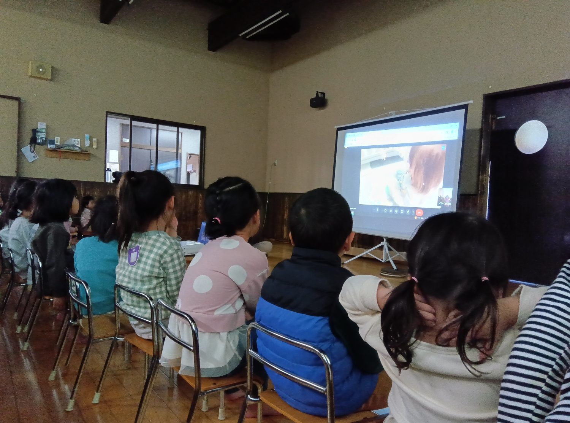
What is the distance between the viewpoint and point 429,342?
0.76m

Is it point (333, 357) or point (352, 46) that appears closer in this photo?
point (333, 357)

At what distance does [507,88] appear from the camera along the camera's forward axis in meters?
3.20

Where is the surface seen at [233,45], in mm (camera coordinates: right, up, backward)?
(-776, 2501, -5781)

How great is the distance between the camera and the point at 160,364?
4.86 feet

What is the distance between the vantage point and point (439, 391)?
788mm

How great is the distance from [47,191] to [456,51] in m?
3.57

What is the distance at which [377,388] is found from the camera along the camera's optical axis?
1.31 metres

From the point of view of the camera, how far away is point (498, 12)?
3242 mm

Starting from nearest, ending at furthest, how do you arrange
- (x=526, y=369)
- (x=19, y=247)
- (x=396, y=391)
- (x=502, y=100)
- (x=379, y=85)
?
(x=526, y=369) → (x=396, y=391) → (x=19, y=247) → (x=502, y=100) → (x=379, y=85)

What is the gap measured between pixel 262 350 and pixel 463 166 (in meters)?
3.02

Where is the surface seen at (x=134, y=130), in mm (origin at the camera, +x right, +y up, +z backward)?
(-2163, 1165, -5504)

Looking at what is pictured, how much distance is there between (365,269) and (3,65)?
4456mm

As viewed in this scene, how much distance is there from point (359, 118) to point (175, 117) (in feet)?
8.38

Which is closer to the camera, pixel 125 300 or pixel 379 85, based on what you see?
pixel 125 300

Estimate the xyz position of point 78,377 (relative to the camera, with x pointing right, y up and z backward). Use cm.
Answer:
(-93, -75, -173)

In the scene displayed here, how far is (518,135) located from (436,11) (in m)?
1.53

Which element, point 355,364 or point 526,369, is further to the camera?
point 355,364

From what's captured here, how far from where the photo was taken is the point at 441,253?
722 mm

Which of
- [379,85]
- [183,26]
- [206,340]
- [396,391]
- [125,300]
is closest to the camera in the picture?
[396,391]

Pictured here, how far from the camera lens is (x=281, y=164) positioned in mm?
5926

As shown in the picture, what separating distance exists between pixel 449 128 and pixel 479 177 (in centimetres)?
61

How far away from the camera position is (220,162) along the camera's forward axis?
230 inches
